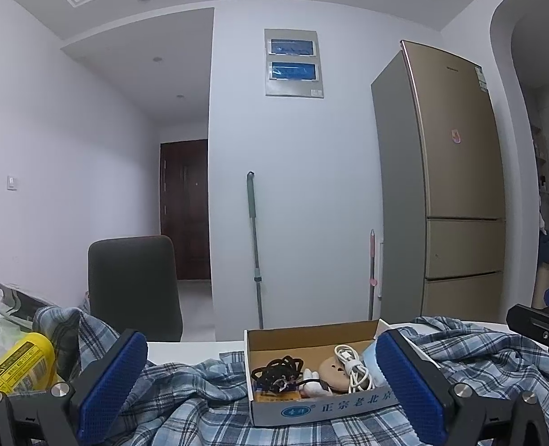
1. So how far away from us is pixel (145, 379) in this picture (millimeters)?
Estimated at 236 millimeters.
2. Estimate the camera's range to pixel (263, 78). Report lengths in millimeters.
Its depth is about 1448 millimeters.
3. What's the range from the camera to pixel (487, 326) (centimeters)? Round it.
44 centimeters.
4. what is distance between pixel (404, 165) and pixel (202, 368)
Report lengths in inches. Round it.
Somewhere around 47 inches.
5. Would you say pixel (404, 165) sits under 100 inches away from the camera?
Yep
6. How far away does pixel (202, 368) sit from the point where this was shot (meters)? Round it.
Close to 0.35 meters.
